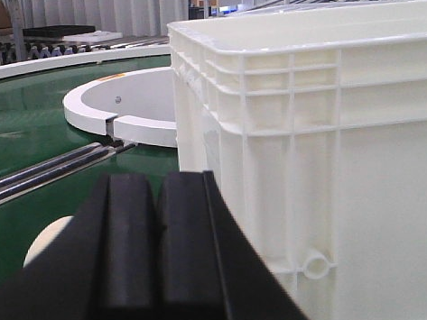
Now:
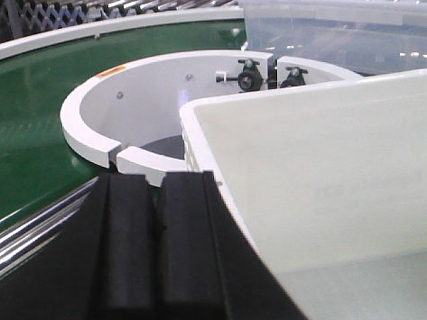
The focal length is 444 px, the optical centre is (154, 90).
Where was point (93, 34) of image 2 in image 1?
[95, 61]
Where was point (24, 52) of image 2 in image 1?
[31, 72]
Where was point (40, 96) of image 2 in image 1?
[43, 97]
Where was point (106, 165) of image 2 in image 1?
[104, 132]
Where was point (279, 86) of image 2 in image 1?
hidden
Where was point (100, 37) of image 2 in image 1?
[102, 63]
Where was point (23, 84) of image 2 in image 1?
[28, 90]
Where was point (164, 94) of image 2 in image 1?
[160, 102]
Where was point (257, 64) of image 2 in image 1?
hidden
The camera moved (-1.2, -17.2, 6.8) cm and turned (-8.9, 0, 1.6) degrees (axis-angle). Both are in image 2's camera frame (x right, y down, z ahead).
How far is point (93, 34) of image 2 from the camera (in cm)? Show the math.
Same point in image 1: (95, 61)
Lens distortion: small
With the camera's turn undone = (95, 61) rotated by (8.9, 0, -1.6) degrees = (92, -8)
Shift in y = -8 − 34 = -42 px
Pixels from centre = -8 − 90 = -98 px
Depth = (focal length × move down − pixels from centre × move ahead) ÷ shift = (444 × (-17.2) − (-98) × 6.8) ÷ (-42) = (-7636.8 − (-666.4)) ÷ (-42) = -6970.4 ÷ (-42) = 166.0 cm
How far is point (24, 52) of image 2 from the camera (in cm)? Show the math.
Same point in image 1: (31, 72)
Lens distortion: small
With the camera's turn undone = (31, 72) rotated by (8.9, 0, -1.6) degrees = (27, 5)
Shift in y = 5 − 52 = -47 px
Pixels from centre = 5 − 90 = -85 px
Depth = (focal length × move down − pixels from centre × move ahead) ÷ shift = (444 × (-17.2) − (-85) × 6.8) ÷ (-47) = (-7636.8 − (-578)) ÷ (-47) = -7058.8 ÷ (-47) = 150.2 cm
